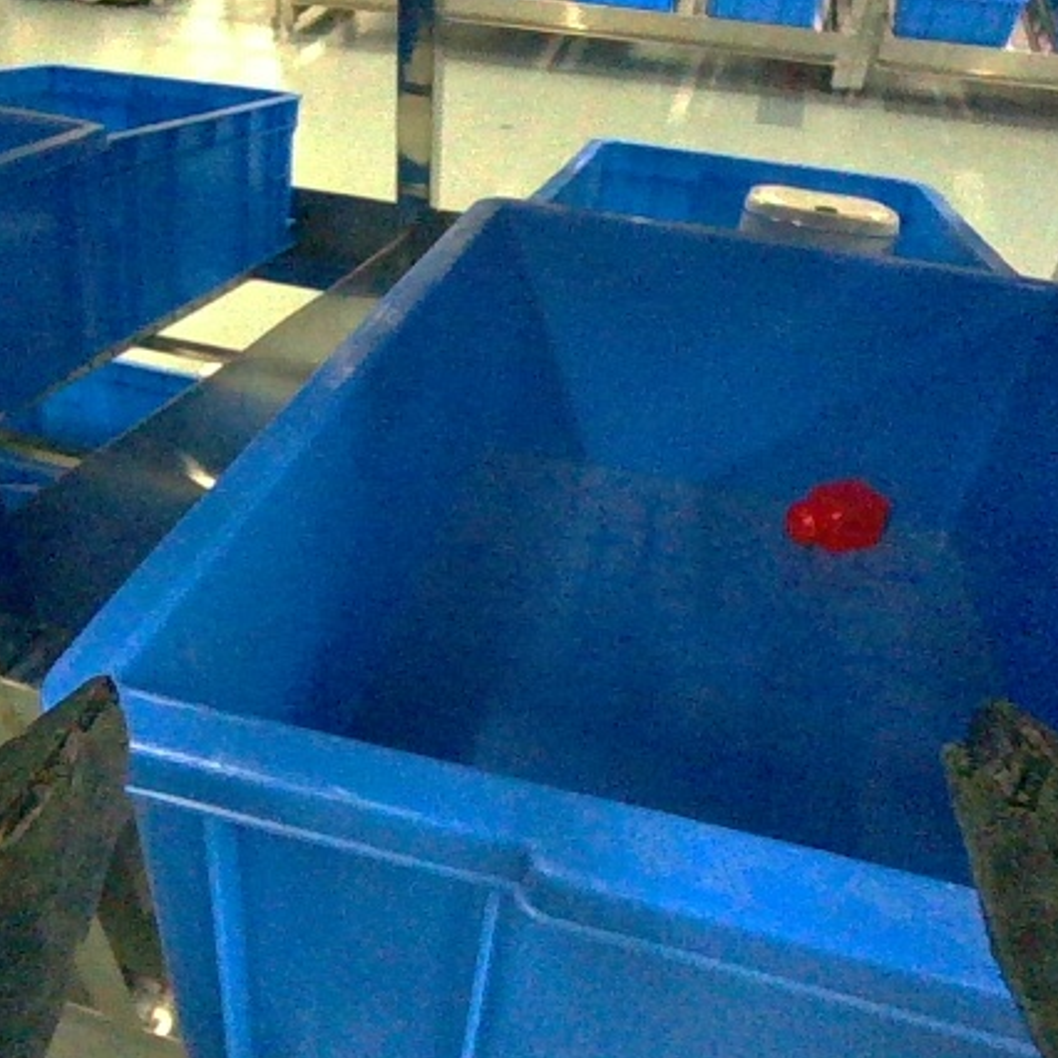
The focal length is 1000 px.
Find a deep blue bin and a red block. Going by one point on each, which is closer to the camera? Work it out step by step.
Deep blue bin: at (535, 860), depth ≈ 19.4 cm
Red block: at (843, 515), depth ≈ 61.1 cm
Depths: 19.4 < 61.1
Answer: deep blue bin
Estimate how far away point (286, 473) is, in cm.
31.7
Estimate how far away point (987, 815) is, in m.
0.094
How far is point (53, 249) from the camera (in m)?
0.681
